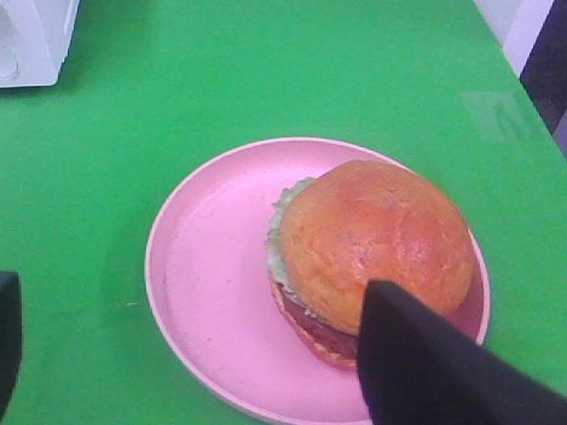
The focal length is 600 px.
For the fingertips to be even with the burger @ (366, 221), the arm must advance 18 centimetres.
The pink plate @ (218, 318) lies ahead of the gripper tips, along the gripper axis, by 22 centimetres.
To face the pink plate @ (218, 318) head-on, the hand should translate 2 centimetres right and 16 centimetres down.
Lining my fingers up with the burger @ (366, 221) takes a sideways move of 9 centimetres right.
